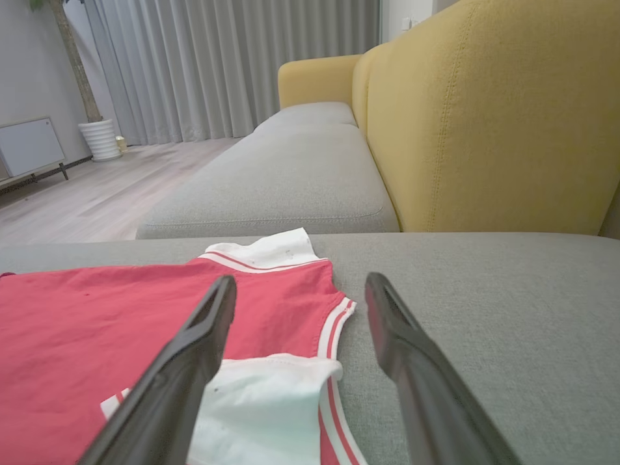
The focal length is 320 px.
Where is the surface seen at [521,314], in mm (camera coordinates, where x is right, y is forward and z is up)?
(183, 277, -71)

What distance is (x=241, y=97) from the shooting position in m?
3.679

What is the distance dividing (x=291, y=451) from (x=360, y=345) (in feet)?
0.328

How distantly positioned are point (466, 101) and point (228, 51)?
3.644 meters

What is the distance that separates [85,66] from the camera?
331.3 cm

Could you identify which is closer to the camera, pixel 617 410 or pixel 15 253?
pixel 617 410

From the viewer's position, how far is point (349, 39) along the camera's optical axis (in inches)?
134.68

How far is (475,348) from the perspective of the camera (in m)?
0.243

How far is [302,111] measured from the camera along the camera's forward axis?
2.233 meters

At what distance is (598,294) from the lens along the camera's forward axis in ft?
0.981

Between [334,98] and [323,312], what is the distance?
2741 mm

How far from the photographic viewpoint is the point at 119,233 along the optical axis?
1.488 m

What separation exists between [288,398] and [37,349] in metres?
0.237

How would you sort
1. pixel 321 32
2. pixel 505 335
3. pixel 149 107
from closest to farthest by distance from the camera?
pixel 505 335 → pixel 321 32 → pixel 149 107

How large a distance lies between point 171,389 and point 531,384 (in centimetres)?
24.4

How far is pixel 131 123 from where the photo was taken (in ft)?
12.744

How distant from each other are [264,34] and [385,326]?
13.027 ft

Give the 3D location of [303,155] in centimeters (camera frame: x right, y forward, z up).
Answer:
(-1.9, 93.7, 21.9)

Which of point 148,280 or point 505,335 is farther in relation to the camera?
point 148,280

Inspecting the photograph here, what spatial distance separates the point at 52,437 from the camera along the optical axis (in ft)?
0.594

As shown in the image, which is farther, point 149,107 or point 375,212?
point 149,107

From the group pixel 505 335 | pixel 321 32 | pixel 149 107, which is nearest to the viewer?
pixel 505 335

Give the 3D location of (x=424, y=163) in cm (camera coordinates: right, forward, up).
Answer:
(19.1, 55.4, 11.5)
